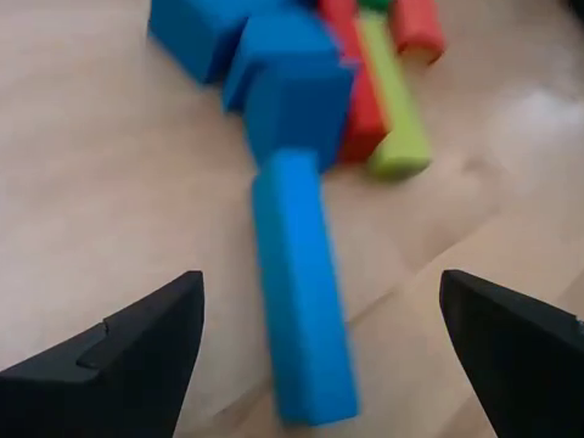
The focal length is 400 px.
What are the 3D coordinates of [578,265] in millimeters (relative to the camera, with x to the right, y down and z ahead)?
(151, 25, 210)

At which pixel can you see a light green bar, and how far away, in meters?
[394,102], 0.163 meters

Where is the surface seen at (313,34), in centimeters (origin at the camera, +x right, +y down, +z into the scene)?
(0.7, -6.4, 13.7)

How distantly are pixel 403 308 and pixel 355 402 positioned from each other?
0.054m

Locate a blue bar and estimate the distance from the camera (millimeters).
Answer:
(303, 292), 108 millimeters

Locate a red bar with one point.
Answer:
[358,90]

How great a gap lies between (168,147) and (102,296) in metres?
0.053

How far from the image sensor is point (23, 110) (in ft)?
0.378

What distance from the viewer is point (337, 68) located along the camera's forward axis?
12.9 cm

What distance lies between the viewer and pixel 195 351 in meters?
0.098

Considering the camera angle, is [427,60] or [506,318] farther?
[427,60]

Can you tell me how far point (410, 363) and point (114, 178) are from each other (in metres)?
0.119

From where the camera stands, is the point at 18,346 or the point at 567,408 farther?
the point at 18,346

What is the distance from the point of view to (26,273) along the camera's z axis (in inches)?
3.97

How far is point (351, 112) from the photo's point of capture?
5.64 inches

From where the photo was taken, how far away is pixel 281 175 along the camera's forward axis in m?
0.118

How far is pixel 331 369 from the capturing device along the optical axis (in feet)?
0.342

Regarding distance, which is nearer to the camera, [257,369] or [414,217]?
[257,369]

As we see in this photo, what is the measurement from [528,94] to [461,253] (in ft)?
0.464

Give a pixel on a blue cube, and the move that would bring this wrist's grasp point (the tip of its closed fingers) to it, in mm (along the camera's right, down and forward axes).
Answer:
(291,85), offset (-7, -61, 12)

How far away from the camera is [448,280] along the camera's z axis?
0.101 meters
